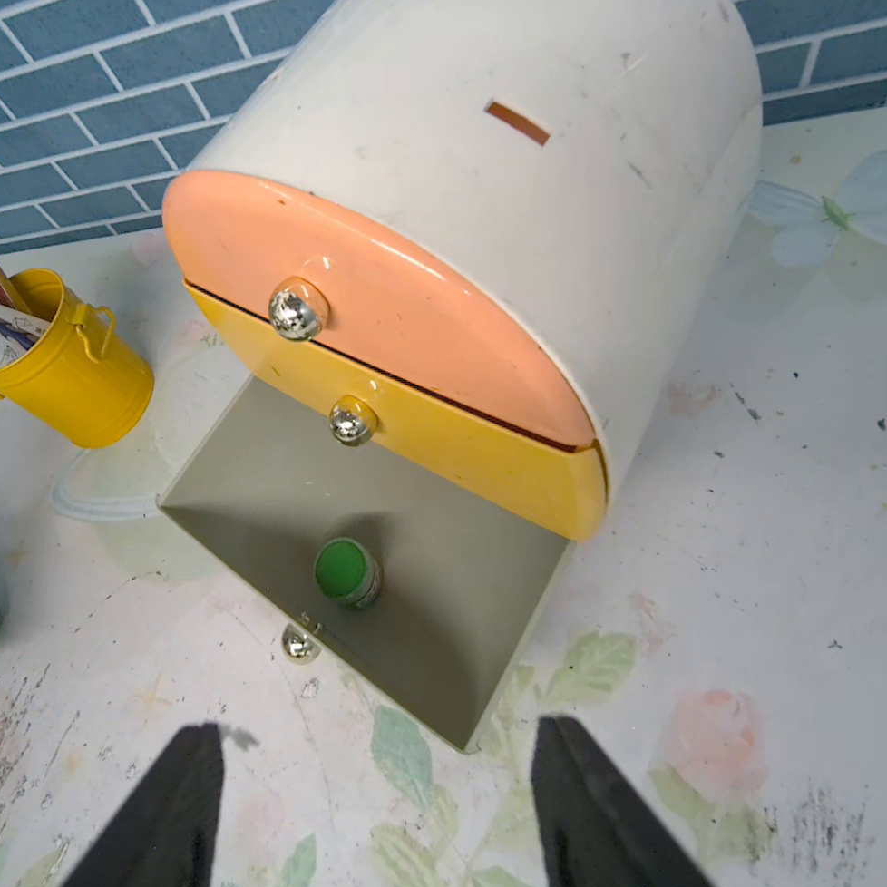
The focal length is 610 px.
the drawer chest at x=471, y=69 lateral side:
Right.
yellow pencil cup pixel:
x=74, y=380
